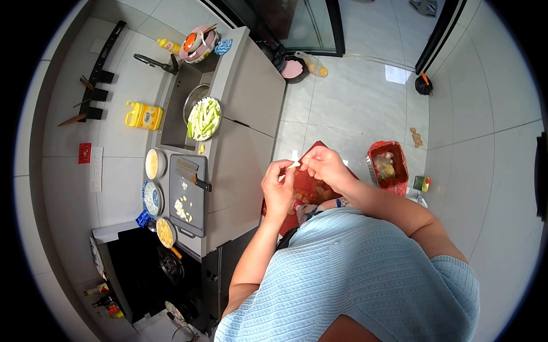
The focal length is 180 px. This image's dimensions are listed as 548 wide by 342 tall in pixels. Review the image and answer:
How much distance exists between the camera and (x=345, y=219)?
0.34m

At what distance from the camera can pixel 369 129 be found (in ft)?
3.91

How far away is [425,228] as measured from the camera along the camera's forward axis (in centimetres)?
25.2

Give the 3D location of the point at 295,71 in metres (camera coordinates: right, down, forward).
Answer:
(0.112, -0.897, 1.289)

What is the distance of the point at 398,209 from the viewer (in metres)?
0.29

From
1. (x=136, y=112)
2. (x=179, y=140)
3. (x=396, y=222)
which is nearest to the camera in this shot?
(x=396, y=222)

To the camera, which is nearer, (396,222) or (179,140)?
(396,222)

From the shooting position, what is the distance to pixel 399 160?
888 millimetres

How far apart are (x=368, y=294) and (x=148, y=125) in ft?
3.87

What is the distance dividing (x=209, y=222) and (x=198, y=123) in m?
0.48

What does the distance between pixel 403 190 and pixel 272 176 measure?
0.91 meters

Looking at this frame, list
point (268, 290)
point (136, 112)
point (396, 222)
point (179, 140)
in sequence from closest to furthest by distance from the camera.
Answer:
point (268, 290) < point (396, 222) < point (136, 112) < point (179, 140)

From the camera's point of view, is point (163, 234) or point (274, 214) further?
point (163, 234)

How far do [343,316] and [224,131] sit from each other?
2.703ft

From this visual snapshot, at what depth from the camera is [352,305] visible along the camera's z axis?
161 millimetres

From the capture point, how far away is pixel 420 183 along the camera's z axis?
0.94m

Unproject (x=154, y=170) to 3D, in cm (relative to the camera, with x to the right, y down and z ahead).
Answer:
(-71.6, -3.8, 78.9)

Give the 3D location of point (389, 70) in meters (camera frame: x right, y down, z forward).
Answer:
(0.934, -0.928, 1.104)

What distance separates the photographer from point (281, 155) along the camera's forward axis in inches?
57.84

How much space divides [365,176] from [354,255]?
46.75 inches

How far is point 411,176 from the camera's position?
1.07m

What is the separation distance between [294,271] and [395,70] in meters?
1.68

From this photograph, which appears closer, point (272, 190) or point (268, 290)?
point (268, 290)
